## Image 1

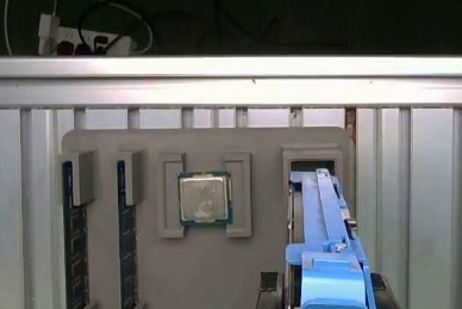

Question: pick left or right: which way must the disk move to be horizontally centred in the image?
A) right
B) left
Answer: B

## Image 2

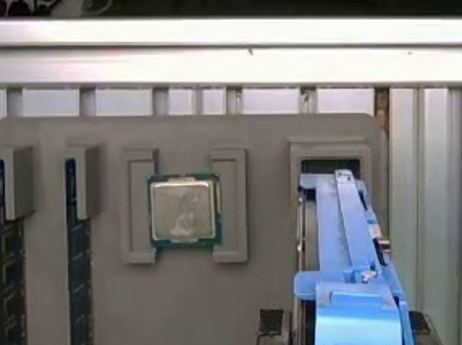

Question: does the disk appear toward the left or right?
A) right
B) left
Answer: A

